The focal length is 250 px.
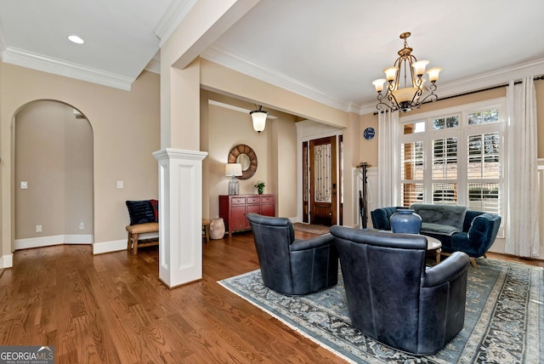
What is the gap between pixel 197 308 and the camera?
2.23 m

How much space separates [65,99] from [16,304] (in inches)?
110

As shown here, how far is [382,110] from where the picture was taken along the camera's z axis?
17.4 feet

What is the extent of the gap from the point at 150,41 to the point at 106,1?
684 millimetres

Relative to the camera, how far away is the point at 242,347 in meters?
1.70

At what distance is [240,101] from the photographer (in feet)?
18.5

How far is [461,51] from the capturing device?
3.33 meters

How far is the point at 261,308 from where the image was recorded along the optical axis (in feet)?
7.27

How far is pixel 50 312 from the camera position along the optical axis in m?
2.14

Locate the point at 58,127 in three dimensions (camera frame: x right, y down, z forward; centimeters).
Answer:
(-395, -100, 455)

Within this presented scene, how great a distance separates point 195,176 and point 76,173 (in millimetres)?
3391

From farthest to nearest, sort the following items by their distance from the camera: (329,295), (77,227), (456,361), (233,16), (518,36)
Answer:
(77,227), (518,36), (329,295), (233,16), (456,361)

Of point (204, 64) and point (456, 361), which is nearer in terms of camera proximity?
point (456, 361)

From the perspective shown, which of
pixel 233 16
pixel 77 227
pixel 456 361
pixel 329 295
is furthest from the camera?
pixel 77 227

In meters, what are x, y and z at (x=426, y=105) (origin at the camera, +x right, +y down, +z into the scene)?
(3.02, -1.49, 4.83)

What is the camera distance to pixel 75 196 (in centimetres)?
467

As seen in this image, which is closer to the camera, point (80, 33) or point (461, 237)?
point (80, 33)

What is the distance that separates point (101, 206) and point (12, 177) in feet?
3.75

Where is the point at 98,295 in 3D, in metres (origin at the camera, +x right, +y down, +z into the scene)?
(-1.74, 1.14, 2.47)

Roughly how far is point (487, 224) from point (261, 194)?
4.25 m

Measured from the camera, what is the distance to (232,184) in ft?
18.5

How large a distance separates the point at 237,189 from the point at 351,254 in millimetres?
4233

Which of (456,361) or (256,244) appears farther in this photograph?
(256,244)
